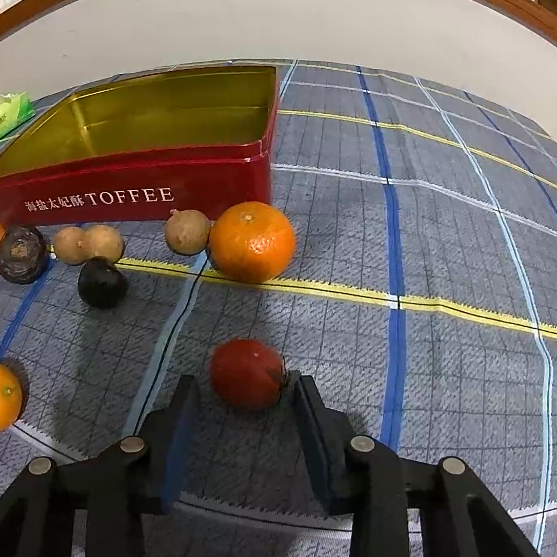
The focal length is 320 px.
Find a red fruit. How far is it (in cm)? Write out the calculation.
Pixel: (245, 371)
Endpoints: (210, 367), (283, 379)
Size in pixels = √((283 - 210)² + (379 - 367)²) = 74 px
True size ≈ 2.8 cm
Distance from the camera = focal length · true size / size in pixels = 320 · 2.8 / 74 = 12.1 cm
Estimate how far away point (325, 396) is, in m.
0.12
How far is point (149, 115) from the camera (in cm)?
28.6
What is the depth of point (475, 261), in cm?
16.0
